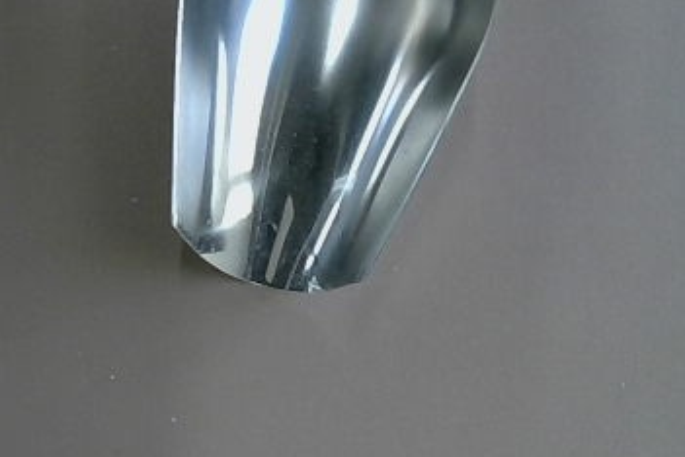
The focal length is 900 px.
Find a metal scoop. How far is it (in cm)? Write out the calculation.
Pixel: (328, 73)
Edges: (177, 56), (471, 69)
Size in pixels = √((471 − 177)² + (69 − 56)²) = 294 px
True size ≈ 9.3 cm
Distance = focal length × true size ÷ size in pixels = 900 × 9.3 ÷ 294 = 28.5 cm
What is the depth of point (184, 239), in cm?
32.3
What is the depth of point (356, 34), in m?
0.291
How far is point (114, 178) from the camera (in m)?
0.322
